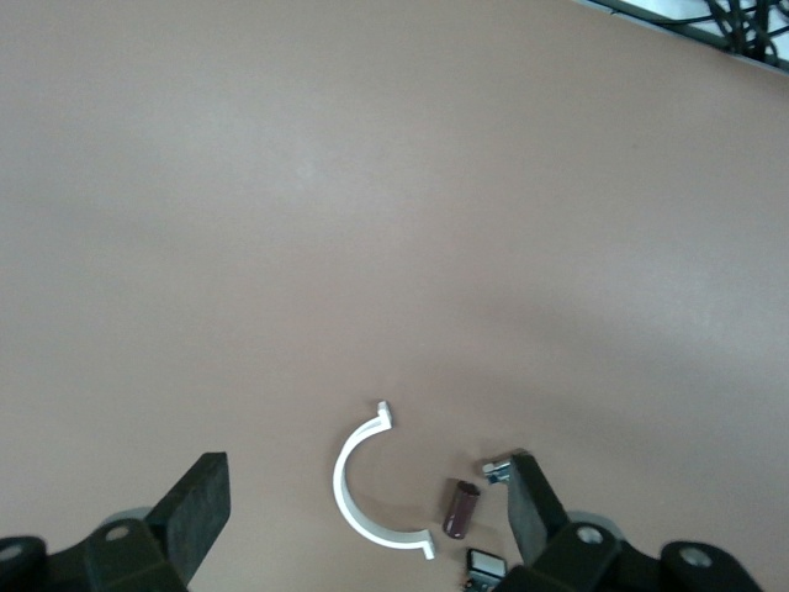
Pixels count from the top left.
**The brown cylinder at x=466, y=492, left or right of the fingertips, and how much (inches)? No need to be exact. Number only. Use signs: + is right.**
+4

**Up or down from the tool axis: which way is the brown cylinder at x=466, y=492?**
down

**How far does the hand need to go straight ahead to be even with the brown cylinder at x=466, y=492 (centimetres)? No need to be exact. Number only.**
38

